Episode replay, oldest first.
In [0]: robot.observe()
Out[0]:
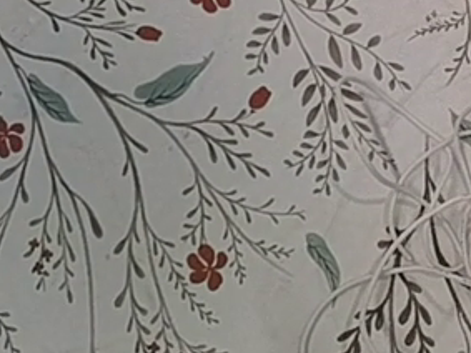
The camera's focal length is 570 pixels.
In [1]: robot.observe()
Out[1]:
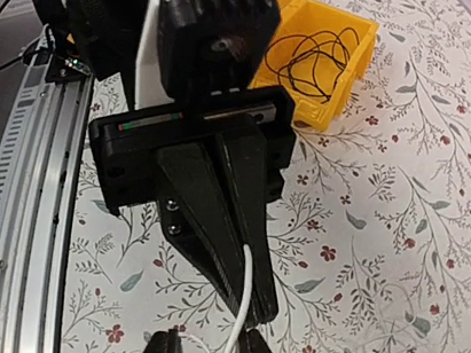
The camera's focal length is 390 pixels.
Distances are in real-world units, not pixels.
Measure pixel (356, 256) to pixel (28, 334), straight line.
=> ~347 millimetres
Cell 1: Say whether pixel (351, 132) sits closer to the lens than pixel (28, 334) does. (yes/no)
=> no
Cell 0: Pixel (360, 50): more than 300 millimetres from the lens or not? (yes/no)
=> no
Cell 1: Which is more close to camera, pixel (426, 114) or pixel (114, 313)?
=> It's pixel (114, 313).
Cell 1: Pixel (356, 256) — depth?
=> Looks like 389 millimetres.
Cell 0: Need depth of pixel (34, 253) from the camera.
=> Somewhere near 185 millimetres.
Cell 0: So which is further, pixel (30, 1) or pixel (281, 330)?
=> I think pixel (30, 1).
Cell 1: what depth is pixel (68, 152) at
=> It's 476 millimetres away.
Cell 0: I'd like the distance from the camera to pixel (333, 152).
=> It's roughly 197 millimetres from the lens.
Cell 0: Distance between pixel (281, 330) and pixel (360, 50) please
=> I'd say 106 millimetres.
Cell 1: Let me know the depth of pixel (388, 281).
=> Pixel (388, 281) sits about 372 millimetres away.
